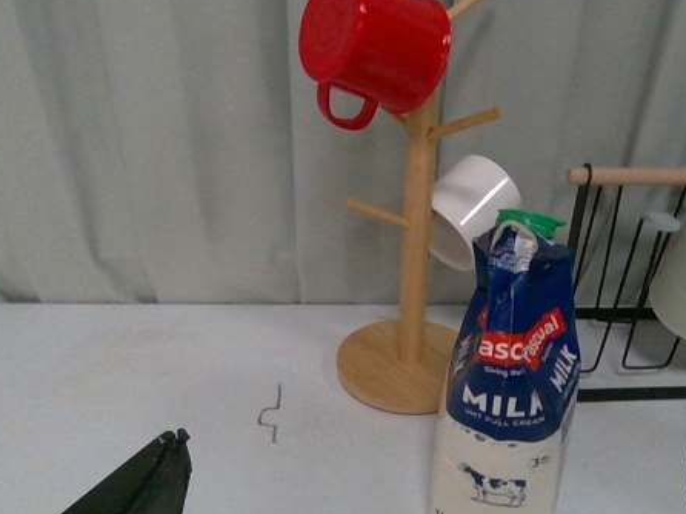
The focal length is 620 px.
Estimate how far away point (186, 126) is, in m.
0.499
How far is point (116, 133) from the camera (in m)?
0.504
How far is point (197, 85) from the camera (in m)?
0.482
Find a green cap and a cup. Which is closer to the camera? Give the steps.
Green cap: at (545, 225), depth ≈ 30.2 cm
Cup: at (374, 40), depth ≈ 34.9 cm
Depths: 30.2 < 34.9
Answer: green cap
